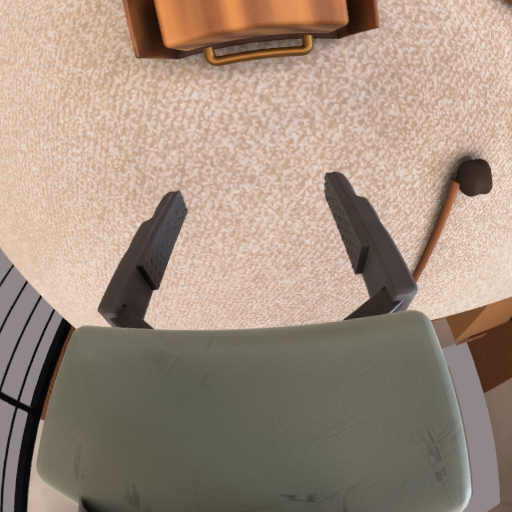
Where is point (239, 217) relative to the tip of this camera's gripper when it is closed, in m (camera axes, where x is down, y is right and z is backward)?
(-0.008, -0.017, -0.140)

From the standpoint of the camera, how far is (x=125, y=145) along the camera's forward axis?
20.4 centimetres

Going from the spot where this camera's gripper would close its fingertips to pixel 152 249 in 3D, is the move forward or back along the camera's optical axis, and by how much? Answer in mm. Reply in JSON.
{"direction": "back", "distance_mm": 36}

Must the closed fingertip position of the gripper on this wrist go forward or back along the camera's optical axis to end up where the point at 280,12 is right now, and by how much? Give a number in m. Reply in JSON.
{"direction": "back", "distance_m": 0.048}

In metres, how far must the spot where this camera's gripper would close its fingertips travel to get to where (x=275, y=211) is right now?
0.136

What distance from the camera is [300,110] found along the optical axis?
18.4cm

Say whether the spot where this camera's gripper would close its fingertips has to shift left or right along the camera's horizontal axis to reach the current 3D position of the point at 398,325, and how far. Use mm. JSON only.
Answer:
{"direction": "right", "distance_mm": 29}

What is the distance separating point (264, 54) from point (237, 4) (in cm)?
4.8

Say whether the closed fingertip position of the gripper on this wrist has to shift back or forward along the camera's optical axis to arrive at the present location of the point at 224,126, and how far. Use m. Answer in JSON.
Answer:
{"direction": "forward", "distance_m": 0.067}

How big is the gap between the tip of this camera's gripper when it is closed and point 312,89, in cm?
12.7

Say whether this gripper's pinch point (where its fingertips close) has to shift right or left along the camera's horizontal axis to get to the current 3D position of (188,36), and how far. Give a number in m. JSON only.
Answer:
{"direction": "left", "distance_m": 0.037}

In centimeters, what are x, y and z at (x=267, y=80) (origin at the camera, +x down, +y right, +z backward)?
(-15.0, 1.0, -16.6)

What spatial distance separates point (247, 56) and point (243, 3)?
0.047 m

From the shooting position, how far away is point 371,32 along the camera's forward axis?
0.123 m

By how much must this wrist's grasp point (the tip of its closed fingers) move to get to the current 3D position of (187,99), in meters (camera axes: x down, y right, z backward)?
(-0.104, -0.060, -0.047)

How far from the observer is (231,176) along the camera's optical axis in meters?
0.234

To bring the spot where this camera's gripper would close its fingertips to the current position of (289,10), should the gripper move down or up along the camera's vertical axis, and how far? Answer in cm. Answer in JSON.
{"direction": "up", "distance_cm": 9.9}

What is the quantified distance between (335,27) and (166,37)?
101mm

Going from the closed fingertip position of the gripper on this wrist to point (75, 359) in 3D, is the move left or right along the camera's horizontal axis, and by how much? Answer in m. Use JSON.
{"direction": "left", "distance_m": 0.040}

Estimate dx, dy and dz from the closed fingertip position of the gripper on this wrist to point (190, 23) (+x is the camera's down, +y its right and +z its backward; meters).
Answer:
(-0.095, -0.035, 0.045)
